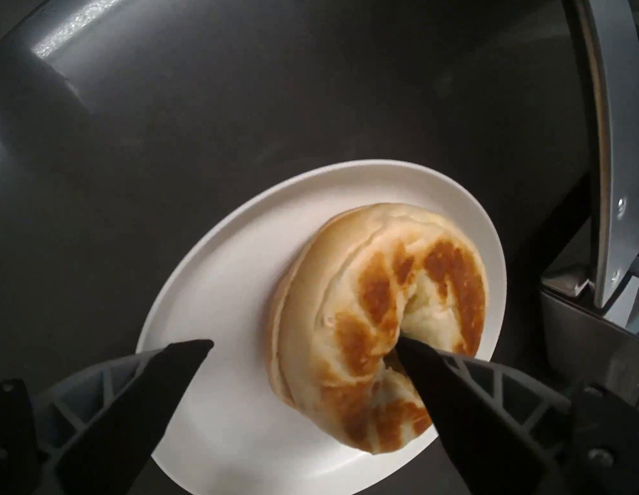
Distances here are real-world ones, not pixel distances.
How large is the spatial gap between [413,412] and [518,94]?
0.538ft

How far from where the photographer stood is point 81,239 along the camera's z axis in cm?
9.3

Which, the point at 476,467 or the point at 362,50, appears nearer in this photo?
the point at 476,467

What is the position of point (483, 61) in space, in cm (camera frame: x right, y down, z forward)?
(7.8, -8.8, 13.8)

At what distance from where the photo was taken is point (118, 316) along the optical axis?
0.105 meters

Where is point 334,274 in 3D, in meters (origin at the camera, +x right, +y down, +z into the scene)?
(0.005, 0.008, 0.095)

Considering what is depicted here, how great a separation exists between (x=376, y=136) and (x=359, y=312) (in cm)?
7.3

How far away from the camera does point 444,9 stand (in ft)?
0.403

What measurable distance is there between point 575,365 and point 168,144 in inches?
9.78

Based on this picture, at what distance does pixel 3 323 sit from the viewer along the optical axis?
0.088 metres

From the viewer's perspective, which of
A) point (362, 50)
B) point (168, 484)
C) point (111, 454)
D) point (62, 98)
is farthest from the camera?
point (168, 484)

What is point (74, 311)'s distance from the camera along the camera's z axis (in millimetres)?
98

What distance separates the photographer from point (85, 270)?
96 mm

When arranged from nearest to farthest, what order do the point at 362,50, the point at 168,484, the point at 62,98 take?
the point at 62,98 < the point at 362,50 < the point at 168,484

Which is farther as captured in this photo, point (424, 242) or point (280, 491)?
point (280, 491)

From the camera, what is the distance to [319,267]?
98 mm

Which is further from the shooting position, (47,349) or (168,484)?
(168,484)

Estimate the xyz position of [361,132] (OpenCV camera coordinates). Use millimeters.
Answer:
(17, -46, 124)

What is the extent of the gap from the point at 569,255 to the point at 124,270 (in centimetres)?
20.7

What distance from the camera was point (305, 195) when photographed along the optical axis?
0.351 ft

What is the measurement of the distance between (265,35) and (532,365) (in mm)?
292

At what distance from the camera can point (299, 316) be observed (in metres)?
0.097

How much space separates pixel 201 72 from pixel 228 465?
16.5 centimetres
